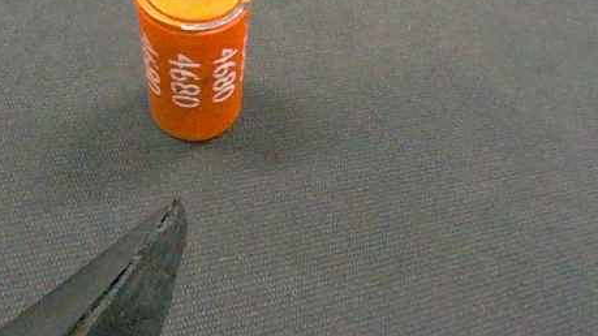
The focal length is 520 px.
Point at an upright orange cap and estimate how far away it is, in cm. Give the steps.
Pixel: (193, 44)
Edges: (142, 44), (246, 44)
Size in the image = 246 - 142 = 104 px
Actual size ≈ 3.9 cm
Distance = focal length · actual size / size in the image = 520 · 3.9 / 104 = 19.5 cm
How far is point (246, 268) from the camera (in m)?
0.205
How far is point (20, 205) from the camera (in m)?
0.204
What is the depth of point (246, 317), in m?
0.193
